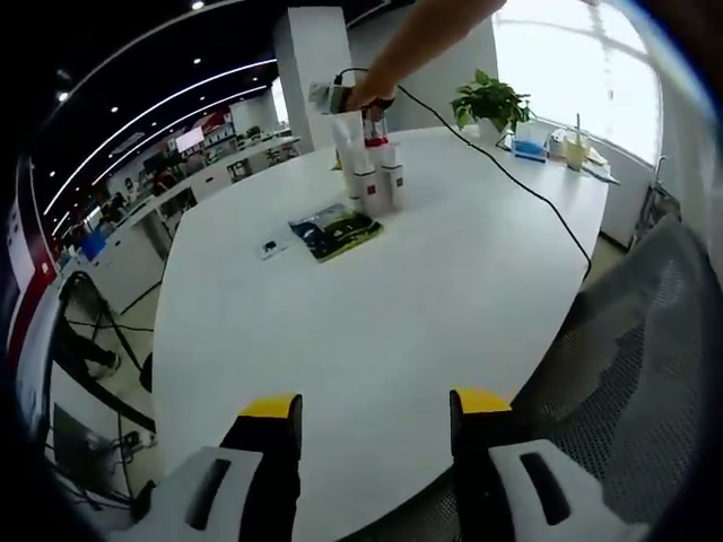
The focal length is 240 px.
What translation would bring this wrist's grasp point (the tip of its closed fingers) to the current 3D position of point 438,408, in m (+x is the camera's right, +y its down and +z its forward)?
(0.055, 0.045, 0.039)

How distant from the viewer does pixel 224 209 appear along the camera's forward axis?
0.599m

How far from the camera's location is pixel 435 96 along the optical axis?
2051 millimetres

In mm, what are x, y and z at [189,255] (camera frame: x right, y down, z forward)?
(-408, -67, 415)

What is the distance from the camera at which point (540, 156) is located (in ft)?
2.070

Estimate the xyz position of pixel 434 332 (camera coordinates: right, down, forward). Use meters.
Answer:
(0.059, 0.044, 0.217)

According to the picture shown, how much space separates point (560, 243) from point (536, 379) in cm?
25.1

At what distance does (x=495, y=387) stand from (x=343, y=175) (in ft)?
1.230

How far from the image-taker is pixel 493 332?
0.206 m

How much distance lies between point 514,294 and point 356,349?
183 mm

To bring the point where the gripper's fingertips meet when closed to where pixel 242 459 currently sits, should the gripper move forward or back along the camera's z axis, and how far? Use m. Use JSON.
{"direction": "back", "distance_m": 0.070}

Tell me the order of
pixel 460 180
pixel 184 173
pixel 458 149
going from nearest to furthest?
pixel 460 180 → pixel 458 149 → pixel 184 173

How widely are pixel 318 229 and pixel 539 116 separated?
2.471 meters

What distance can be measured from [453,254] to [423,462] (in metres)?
0.243

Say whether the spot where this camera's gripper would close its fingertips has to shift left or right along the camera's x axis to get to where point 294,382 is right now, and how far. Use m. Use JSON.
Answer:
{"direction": "left", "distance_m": 0.067}

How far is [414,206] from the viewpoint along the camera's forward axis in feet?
1.353

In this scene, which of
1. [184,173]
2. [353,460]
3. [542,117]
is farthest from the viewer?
[184,173]

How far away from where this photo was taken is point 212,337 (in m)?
0.240

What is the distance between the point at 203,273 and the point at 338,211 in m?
0.273

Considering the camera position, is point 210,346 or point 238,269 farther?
point 238,269

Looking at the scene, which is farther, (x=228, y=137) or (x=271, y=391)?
(x=228, y=137)

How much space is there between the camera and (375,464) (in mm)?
136

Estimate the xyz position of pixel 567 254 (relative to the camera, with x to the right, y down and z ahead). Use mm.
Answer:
(296, -47, 270)

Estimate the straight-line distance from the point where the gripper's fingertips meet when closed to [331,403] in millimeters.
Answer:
76

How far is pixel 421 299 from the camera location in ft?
0.815

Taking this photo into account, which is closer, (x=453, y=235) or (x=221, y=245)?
(x=453, y=235)

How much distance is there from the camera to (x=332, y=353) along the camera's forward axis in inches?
8.39
